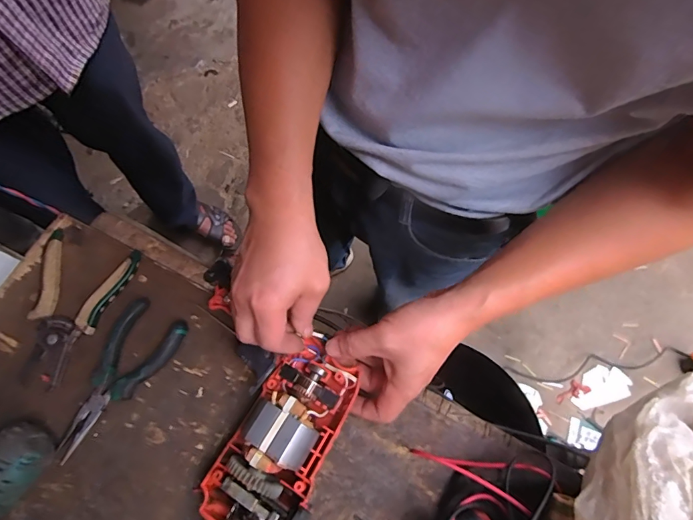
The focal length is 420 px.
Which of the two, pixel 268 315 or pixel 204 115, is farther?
pixel 204 115

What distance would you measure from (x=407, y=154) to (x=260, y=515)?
0.316 meters

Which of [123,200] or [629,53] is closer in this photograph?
[629,53]

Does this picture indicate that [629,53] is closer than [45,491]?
Yes

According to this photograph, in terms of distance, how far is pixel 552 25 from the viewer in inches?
9.16

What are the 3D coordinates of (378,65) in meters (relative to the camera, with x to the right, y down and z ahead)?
(0.025, -0.150, 0.324)

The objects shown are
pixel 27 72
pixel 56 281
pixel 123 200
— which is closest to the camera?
pixel 56 281

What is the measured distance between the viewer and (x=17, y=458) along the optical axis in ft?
1.142

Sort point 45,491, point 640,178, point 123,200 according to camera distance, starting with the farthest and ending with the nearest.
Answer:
1. point 123,200
2. point 45,491
3. point 640,178

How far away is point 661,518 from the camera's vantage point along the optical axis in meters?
0.265

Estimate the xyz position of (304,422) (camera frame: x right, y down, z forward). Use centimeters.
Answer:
(-3.6, 13.7, 35.4)

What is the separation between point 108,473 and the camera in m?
0.389

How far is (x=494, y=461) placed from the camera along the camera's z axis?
39.5cm

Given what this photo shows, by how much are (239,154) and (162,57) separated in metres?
0.528

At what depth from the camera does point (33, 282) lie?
17.27 inches

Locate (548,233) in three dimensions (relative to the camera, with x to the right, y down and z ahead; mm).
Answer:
(165, -22, 341)

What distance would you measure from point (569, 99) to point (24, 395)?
1.727ft

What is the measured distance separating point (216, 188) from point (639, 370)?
141.0cm

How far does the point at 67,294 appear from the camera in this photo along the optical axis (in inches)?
17.15

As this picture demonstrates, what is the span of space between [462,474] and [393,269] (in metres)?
0.309

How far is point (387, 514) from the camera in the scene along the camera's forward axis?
0.380 metres

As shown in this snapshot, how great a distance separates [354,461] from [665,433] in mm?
252

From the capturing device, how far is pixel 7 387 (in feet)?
1.332
